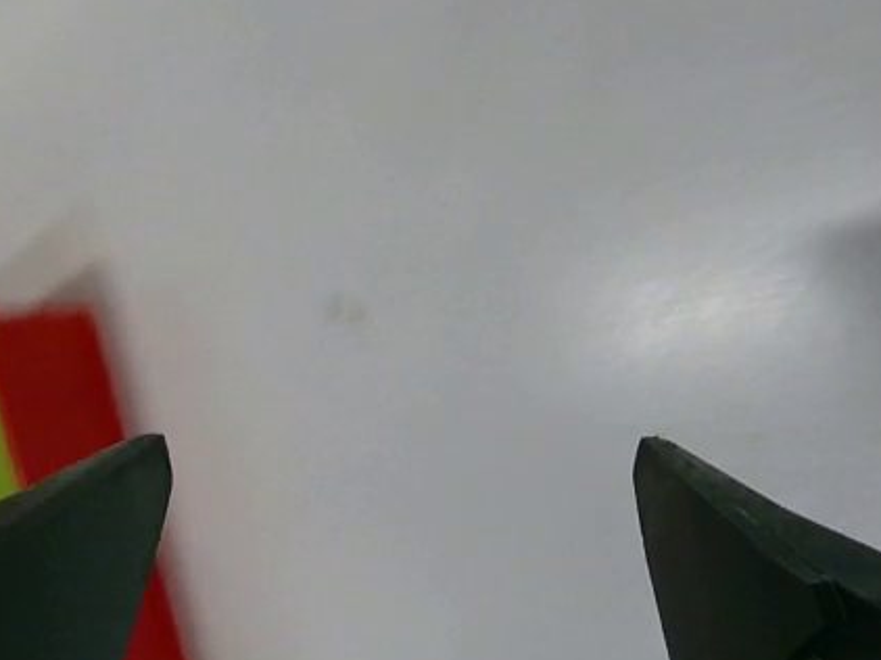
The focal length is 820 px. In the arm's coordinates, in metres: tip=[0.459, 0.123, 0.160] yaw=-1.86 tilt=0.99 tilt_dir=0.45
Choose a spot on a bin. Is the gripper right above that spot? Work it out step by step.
Bin: at (57, 387)
Where the gripper would land: (745, 350)
Gap right in the image ≈ -0.419 m
Gap up in the image ≈ -0.080 m
Image right, in the arm's axes = (cos(yaw), sin(yaw)) = (cos(-1.86), sin(-1.86)) = (-0.285, -0.958)
Image up, in the arm's axes = (-sin(yaw), cos(yaw)) = (0.958, -0.285)
Move = gap right × image right + gap up × image up = -0.419 × (-0.285, -0.958) + (-0.080) × (0.958, -0.285) = (0.043, 0.424) m
Target = tip + move = (0.459, 0.123) + (0.043, 0.424) = (0.502, 0.547) m
Length of the move = √(0.043² + 0.424²) = 0.426 m
Lined up (within 0.02 m)? 0.426 ≥ 0.02, so no
